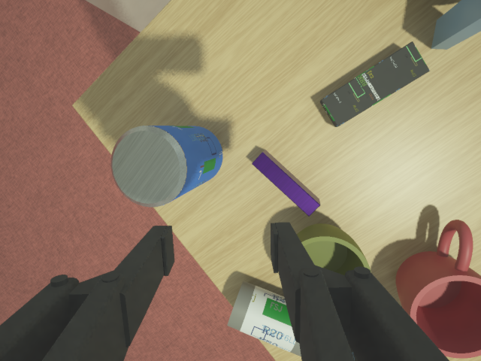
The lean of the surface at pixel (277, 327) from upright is 73°.
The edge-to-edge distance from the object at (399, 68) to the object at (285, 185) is 0.07 meters.
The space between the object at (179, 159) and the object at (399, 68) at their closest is 0.12 meters.
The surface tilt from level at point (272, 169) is 0°.
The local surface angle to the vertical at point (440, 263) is 3°.
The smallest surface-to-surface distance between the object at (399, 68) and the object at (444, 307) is 0.13 meters.
